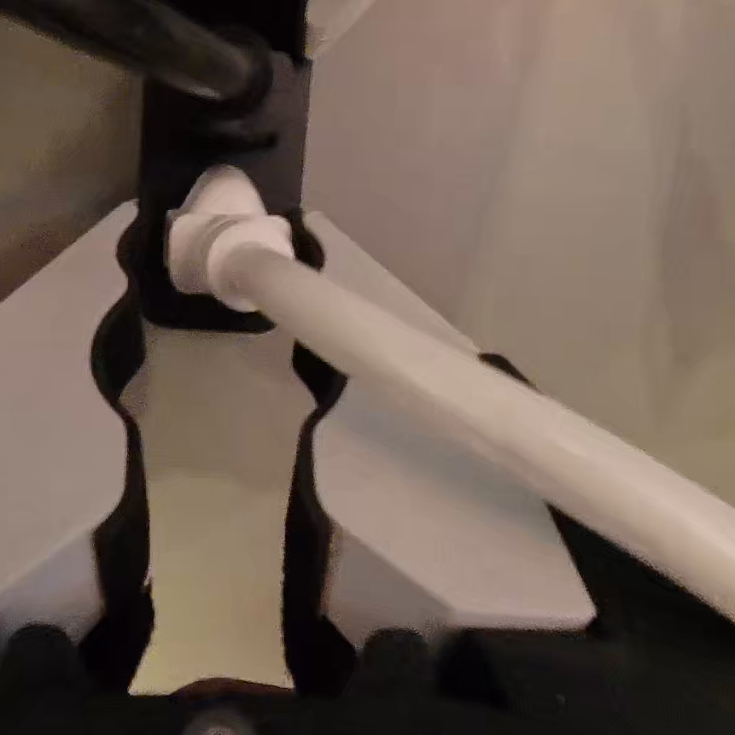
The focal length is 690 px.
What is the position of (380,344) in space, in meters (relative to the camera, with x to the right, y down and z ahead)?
(0.000, -0.003, 0.082)

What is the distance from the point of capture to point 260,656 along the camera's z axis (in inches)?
8.30

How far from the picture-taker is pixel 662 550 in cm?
7.2

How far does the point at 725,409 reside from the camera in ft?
0.73

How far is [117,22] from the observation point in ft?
0.20

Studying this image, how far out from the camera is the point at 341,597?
76mm

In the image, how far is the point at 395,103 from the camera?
179 mm

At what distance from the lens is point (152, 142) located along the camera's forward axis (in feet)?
0.46

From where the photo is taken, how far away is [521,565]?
0.07 metres

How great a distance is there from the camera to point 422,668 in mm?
64
